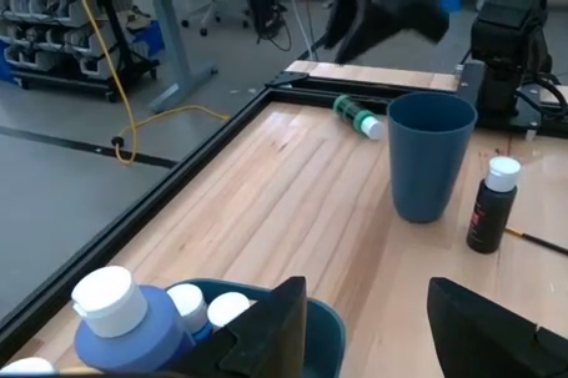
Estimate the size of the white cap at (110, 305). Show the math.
Real span: about 3.2 cm
Edge pixels: (92, 273), (126, 332)
Span in the image = sqrt((126 - 92)^2 + (332 - 273)^2) = 68 px
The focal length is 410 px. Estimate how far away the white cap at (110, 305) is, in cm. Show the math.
Depth = focal length * real span / span in the image = 410 * 3.2 / 68 = 19.3 cm
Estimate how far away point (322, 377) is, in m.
0.31
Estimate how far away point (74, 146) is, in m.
2.29
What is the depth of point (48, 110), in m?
2.65
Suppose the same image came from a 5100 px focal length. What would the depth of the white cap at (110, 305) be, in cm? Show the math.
Depth = focal length * real span / span in the image = 5100 * 3.2 / 68 = 240.0 cm
